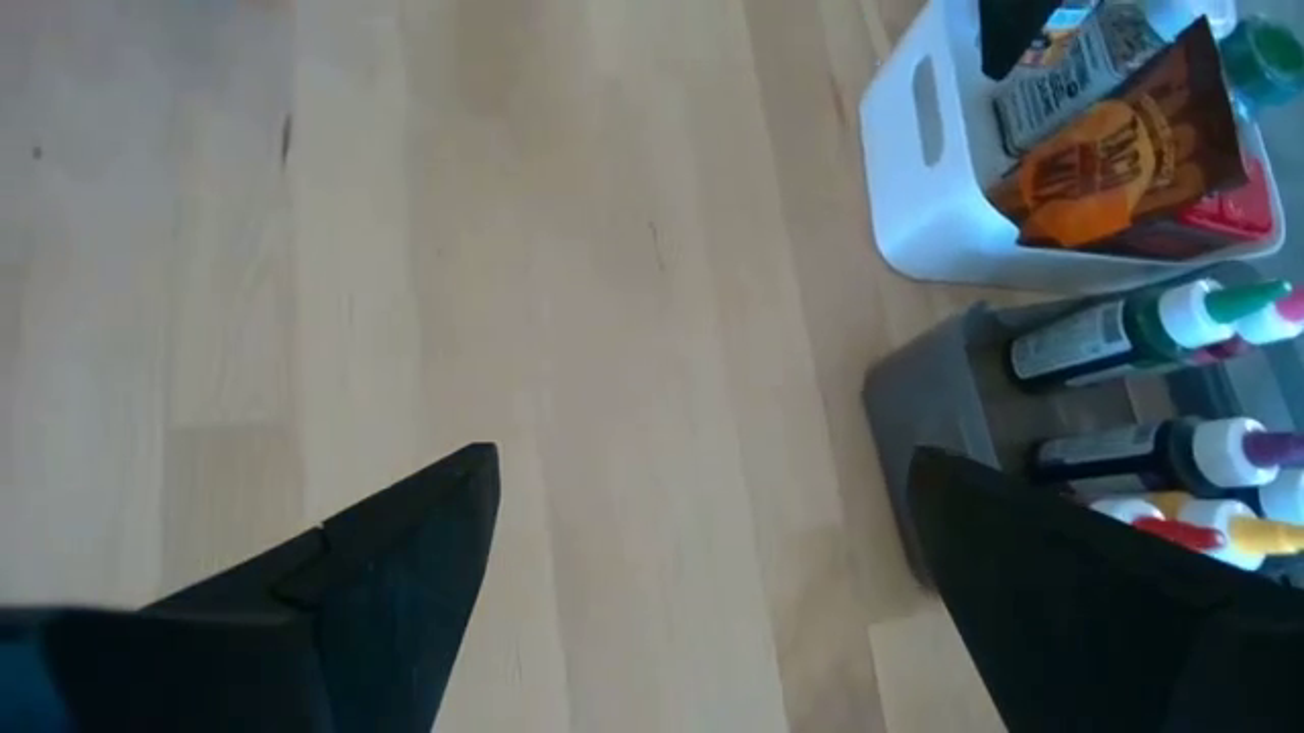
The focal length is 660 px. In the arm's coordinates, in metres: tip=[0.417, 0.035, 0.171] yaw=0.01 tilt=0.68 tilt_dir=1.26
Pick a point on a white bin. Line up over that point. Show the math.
White bin: at (958, 194)
Going straight down, the gripper lands at: (563, 521)
Error right in the picture ≈ 0.161 m
Error up in the picture ≈ 0.142 m
Picture right, in the arm's axes = (cos(yaw), sin(yaw)) = (cos(0.01), sin(0.01)) = (1.000, 0.010)
Picture up, in the arm's axes = (-sin(yaw), cos(yaw)) = (-0.010, 1.000)
Move = error right × picture right + error up × picture up = 0.161 × (1.000, 0.010) + 0.142 × (-0.010, 1.000) = (0.160, 0.144) m
New position = tip + move = (0.417, 0.035) + (0.160, 0.144) = (0.577, 0.179) m
Length of the move = √(0.160² + 0.144²) = 0.215 m
Lined up already (within 0.02 m)? 0.215 ≥ 0.02, so no
